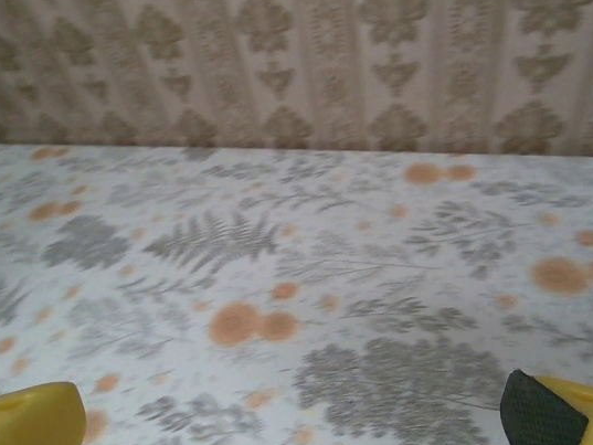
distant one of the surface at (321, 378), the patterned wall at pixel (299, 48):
patterned wall at pixel (299, 48)
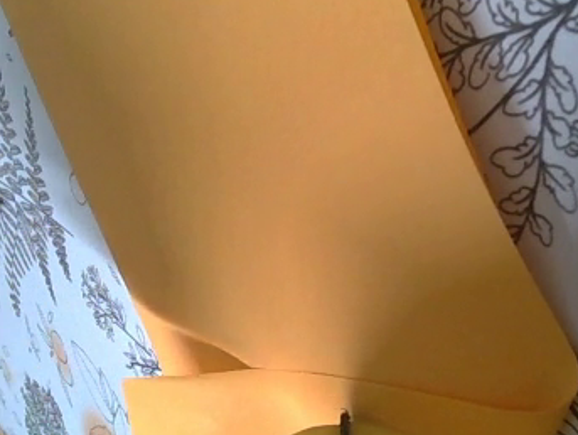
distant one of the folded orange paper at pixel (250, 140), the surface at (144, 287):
surface at (144, 287)
